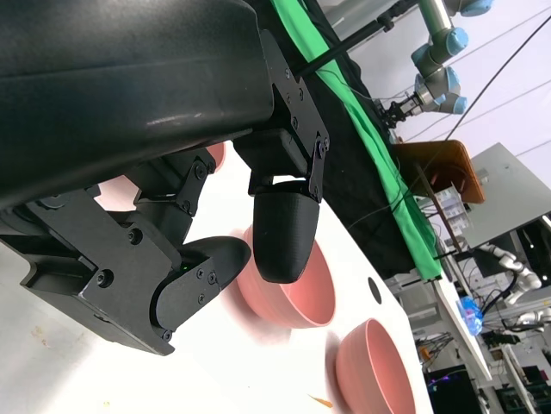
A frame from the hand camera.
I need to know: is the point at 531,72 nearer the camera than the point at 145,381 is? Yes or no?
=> No
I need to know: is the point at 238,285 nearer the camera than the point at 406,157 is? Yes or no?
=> Yes
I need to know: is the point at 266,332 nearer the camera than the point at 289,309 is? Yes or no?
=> No
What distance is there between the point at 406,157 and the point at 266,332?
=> 1080 millimeters
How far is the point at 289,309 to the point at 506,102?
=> 2243 millimeters
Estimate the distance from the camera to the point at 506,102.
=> 1956 millimeters
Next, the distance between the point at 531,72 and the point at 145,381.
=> 2360 millimeters
